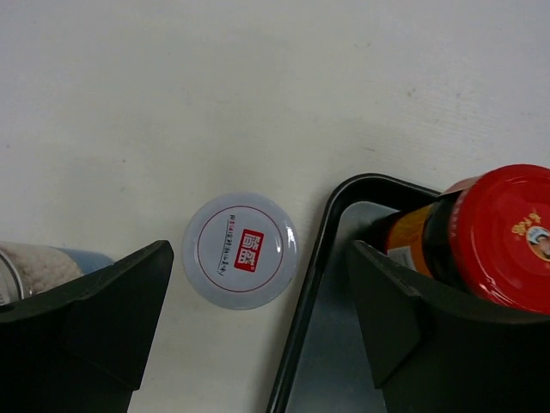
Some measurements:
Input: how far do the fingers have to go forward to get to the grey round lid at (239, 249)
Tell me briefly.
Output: Something like 1.3 cm.
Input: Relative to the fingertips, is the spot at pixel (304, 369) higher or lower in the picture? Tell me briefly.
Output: The spot at pixel (304, 369) is lower in the picture.
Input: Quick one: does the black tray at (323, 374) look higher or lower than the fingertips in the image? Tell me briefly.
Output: The black tray at (323, 374) is lower in the image.
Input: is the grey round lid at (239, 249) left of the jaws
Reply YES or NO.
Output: YES
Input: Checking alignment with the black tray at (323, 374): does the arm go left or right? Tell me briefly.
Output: Right, that's it.
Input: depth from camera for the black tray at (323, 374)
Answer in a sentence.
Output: Its depth is about 25.3 cm.
